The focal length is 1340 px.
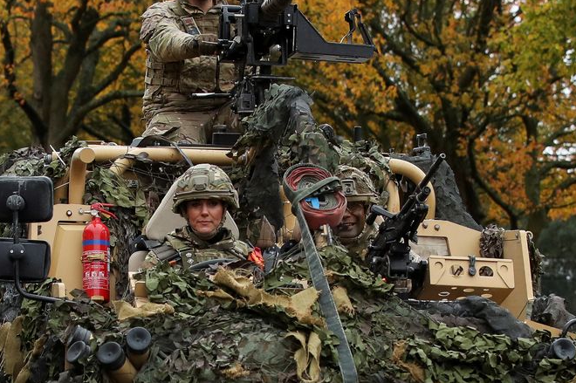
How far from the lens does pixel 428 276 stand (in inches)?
273

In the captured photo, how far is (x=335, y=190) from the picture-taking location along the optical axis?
6.75 m

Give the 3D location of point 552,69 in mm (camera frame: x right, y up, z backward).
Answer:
(4788, 2208, -24561)

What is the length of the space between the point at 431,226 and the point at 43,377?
330cm

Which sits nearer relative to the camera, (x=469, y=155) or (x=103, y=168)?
(x=103, y=168)

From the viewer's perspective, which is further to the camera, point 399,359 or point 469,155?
point 469,155

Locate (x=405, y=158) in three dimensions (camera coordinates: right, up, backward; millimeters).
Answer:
(817, 230, -9399)

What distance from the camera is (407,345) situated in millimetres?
5428

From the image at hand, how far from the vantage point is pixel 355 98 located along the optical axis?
2479cm

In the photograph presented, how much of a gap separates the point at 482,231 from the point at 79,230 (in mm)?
2549

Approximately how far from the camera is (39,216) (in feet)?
19.1

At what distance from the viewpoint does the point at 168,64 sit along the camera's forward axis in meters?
9.45

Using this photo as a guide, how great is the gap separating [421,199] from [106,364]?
1.76 m

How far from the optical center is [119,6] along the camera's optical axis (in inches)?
898

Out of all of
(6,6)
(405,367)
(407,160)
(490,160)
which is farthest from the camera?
(490,160)

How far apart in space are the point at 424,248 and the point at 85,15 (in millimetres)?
18009

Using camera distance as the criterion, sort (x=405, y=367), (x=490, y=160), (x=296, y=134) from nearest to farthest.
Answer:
(x=405, y=367), (x=296, y=134), (x=490, y=160)

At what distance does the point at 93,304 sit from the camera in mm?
5693

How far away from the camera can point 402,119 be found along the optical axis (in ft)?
86.4

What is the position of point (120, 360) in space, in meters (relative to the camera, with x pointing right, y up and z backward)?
(-0.64, -0.65, -5.10)

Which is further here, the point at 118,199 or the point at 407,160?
the point at 407,160

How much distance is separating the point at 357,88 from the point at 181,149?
52.3 feet

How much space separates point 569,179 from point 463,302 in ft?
75.1
